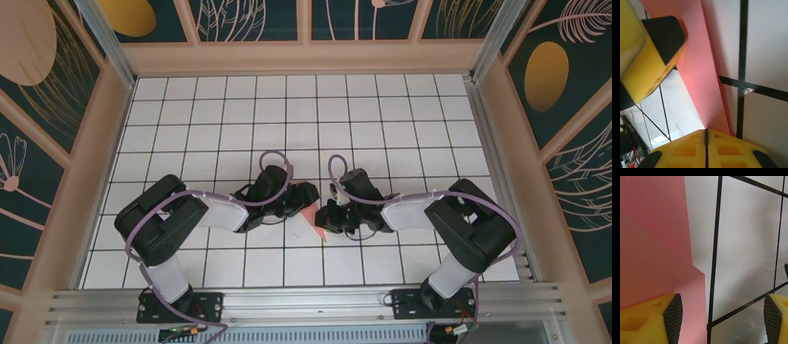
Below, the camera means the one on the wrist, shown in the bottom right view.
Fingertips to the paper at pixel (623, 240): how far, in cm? 5.3 cm
